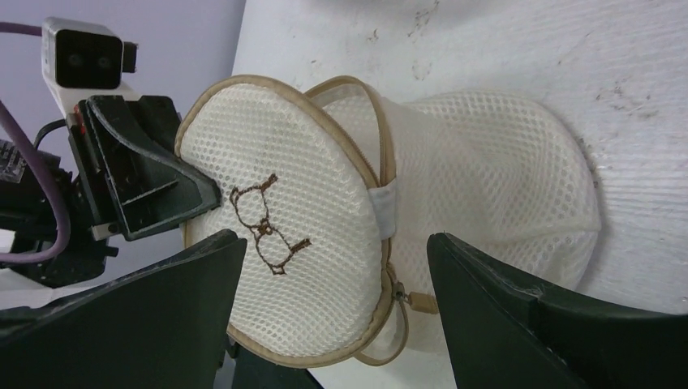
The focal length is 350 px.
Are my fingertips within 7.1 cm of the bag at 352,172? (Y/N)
Y
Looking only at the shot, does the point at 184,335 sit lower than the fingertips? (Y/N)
Y
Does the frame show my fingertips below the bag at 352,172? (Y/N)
Y
